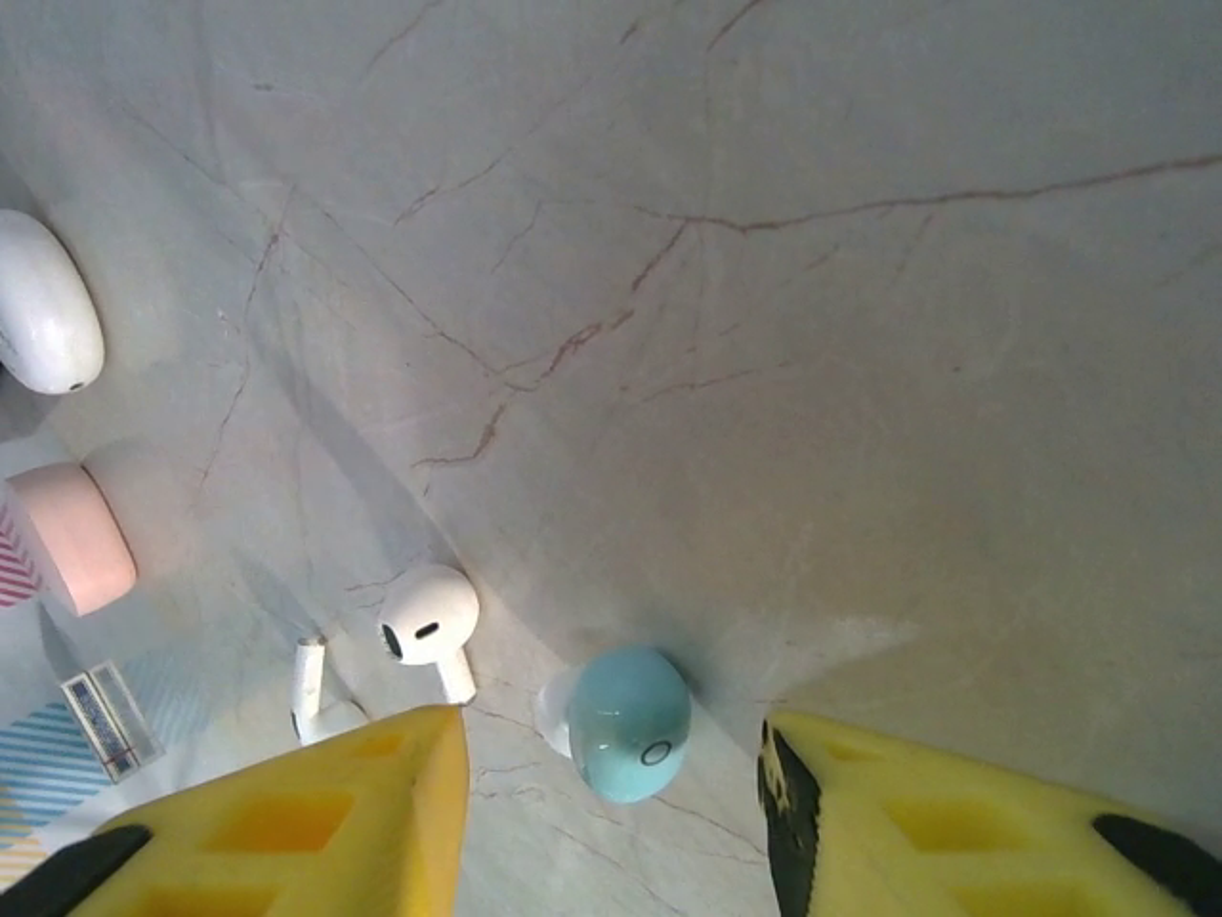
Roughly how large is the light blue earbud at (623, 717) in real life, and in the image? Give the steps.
Physical size ~ 1.8 cm
Opposite edges: (578, 665), (674, 777)
Size in pixels = sqrt((674 - 578)**2 + (777 - 665)**2) = 148 px
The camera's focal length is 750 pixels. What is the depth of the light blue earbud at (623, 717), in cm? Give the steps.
Depth = focal length * physical size / size in pixels = 750 * 1.8 / 148 = 9.1 cm
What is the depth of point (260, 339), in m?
0.142
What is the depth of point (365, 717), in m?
0.185
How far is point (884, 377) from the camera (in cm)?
6.4
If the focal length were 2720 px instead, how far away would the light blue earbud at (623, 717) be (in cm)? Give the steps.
Depth = focal length * physical size / size in pixels = 2720 * 1.8 / 148 = 33.1 cm
